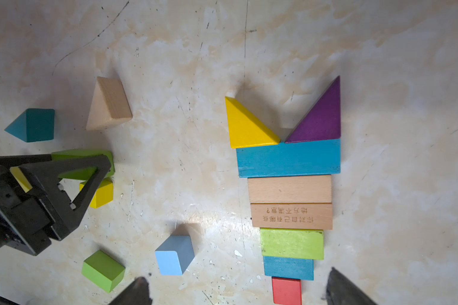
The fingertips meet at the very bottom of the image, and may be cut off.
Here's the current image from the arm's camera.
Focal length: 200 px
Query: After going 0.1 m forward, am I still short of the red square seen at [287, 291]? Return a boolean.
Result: false
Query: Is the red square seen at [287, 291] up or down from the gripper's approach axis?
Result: down
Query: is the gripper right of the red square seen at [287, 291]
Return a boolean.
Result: false
